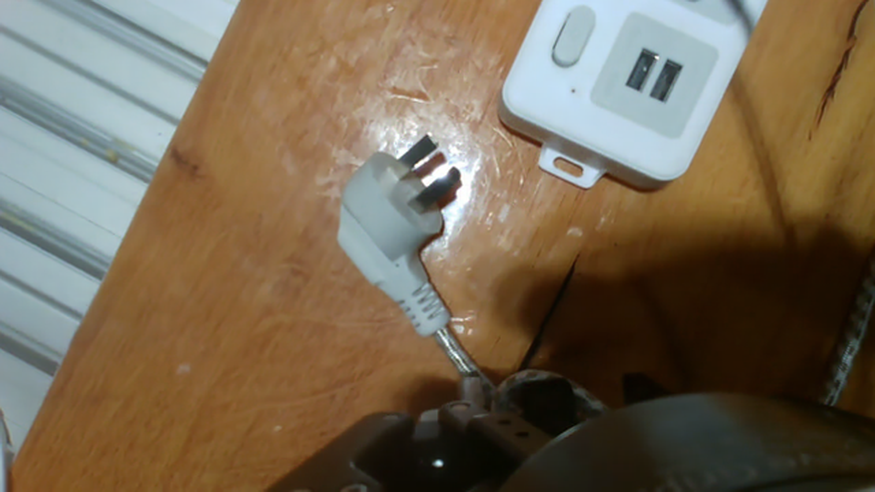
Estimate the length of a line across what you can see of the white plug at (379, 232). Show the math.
Actual span ≈ 3.4 cm
Edges: (339, 229), (432, 237)
Span in pixels = √((432 - 339)² + (237 - 229)²) = 93 px
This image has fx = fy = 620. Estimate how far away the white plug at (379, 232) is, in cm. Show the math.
Distance from the camera = focal length · actual span / span in pixels = 620 · 3.4 / 93 = 22.7 cm
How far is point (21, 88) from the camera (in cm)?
25.5
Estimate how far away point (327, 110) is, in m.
0.25
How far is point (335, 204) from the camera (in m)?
0.25
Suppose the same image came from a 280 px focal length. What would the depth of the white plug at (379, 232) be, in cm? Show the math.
Distance from the camera = focal length · actual span / span in pixels = 280 · 3.4 / 93 = 10.2 cm
